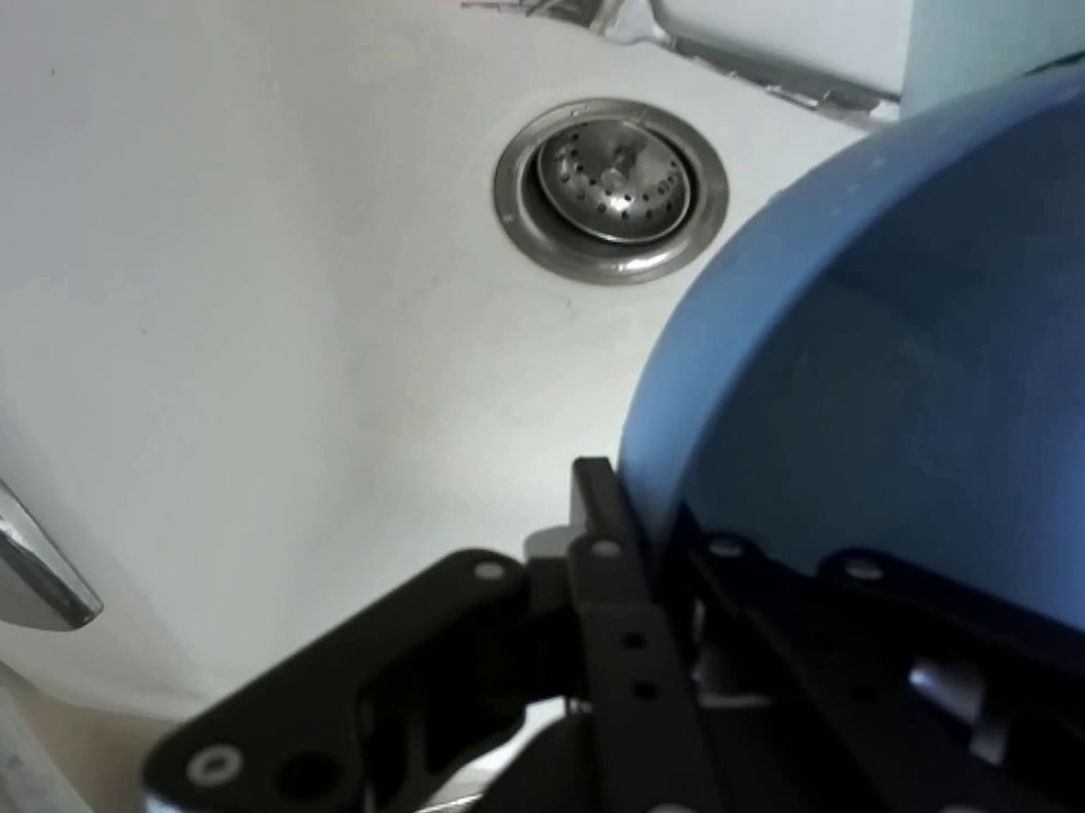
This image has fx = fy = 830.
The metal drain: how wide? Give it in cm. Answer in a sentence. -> Edge to edge, the metal drain spans 11.7 centimeters.
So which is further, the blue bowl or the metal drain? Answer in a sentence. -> Of the blue bowl and the metal drain, the one with the larger depth is the metal drain.
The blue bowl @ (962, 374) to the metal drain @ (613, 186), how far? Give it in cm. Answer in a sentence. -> The actual distance between the blue bowl and the metal drain is close to 26.7 centimeters.
